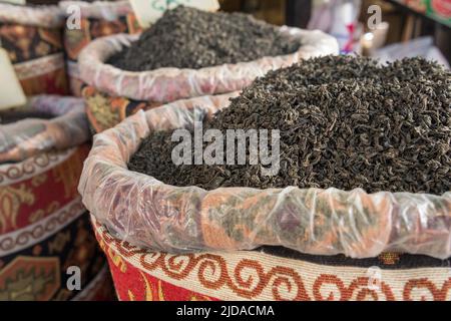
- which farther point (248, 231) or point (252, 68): point (252, 68)
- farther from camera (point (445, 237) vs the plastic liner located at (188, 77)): plastic liner located at (188, 77)
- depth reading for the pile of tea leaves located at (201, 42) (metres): 1.44
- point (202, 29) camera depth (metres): 1.46
